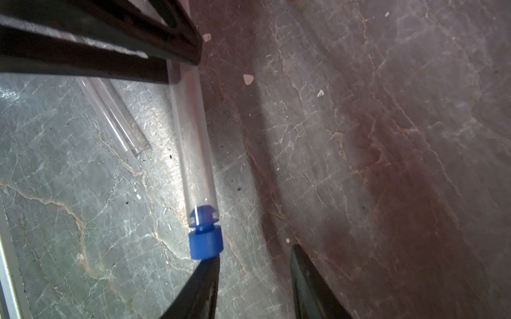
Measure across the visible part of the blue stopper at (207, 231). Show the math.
True span ~ 1.5 cm
Edge pixels: (188, 234), (221, 230)
Span in pixels = sqrt((221 - 188)**2 + (234 - 230)**2) = 33 px
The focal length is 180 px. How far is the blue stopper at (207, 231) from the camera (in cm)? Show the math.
Depth = focal length * true span / span in pixels = 180 * 1.5 / 33 = 8.2 cm
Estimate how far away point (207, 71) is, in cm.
15.0
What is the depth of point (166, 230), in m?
0.148
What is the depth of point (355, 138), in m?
0.143
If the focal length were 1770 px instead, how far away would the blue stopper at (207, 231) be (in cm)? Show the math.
Depth = focal length * true span / span in pixels = 1770 * 1.5 / 33 = 80.5 cm
